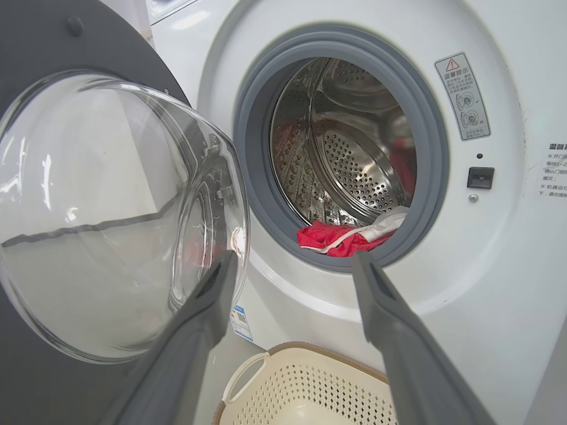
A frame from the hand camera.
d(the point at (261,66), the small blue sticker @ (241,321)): 54.0 centimetres
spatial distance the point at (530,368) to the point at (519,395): 4.8 centimetres
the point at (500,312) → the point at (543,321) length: 3.7 centimetres
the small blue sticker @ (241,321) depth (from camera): 67.6 centimetres
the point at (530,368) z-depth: 30.5 centimetres
